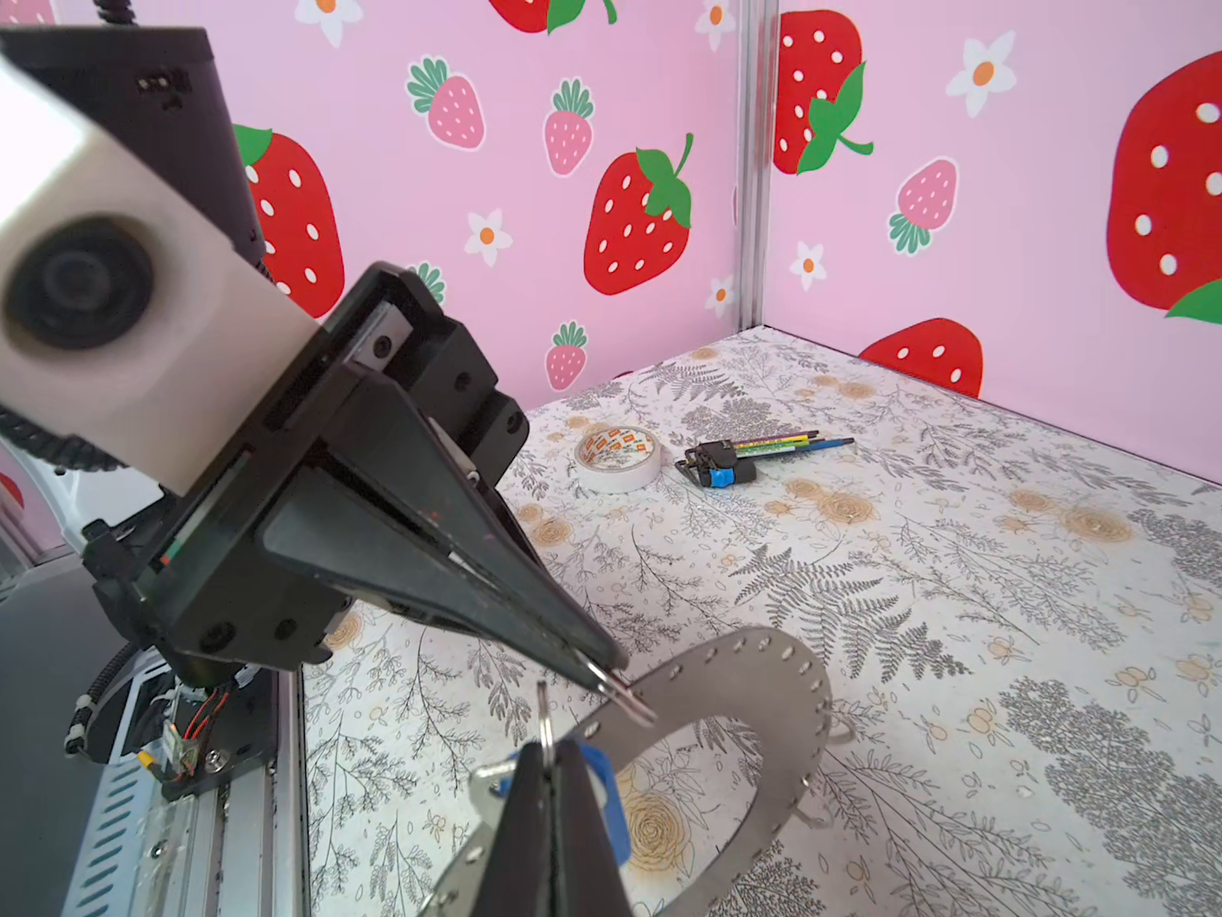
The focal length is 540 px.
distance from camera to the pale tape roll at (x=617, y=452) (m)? ~0.583 m
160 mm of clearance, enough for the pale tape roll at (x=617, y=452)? Yep
